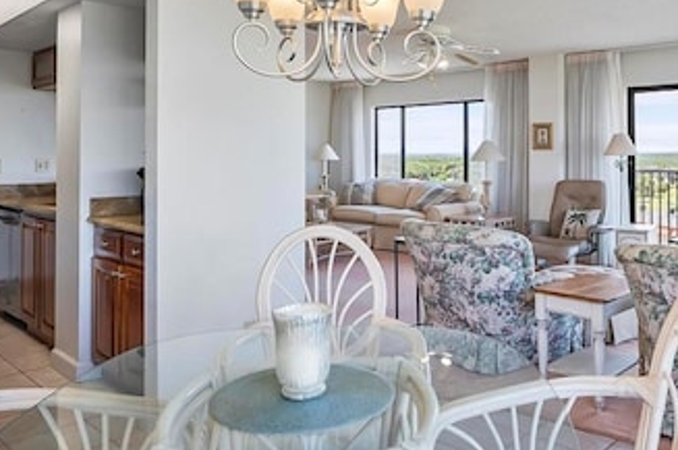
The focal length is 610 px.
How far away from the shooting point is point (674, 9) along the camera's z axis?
177 inches

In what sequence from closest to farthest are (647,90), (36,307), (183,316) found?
(183,316) < (36,307) < (647,90)

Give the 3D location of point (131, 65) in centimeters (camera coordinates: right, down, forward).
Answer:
(-126, -100, 383)

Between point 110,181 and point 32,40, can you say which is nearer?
point 110,181

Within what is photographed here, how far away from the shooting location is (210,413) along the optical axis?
1464mm

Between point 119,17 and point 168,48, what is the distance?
114 centimetres

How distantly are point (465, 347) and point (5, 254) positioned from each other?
3.96 metres

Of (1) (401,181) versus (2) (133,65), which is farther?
(1) (401,181)

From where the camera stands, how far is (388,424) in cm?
140

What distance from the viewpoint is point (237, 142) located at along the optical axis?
3.05 metres

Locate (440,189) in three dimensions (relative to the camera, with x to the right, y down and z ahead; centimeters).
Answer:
(138, -49, 803)

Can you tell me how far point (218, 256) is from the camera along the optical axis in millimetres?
3017

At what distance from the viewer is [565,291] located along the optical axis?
310 cm

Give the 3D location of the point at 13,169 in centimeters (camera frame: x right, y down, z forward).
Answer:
(-265, -49, 530)

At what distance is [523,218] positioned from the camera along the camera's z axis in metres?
7.47

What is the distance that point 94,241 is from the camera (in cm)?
367

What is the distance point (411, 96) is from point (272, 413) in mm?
8080

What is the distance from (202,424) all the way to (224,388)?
0.50ft

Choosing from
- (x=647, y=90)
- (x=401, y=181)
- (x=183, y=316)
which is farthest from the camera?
(x=401, y=181)

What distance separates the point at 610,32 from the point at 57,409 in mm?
5511

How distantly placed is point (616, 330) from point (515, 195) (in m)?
3.78

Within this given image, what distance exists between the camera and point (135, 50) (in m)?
3.84
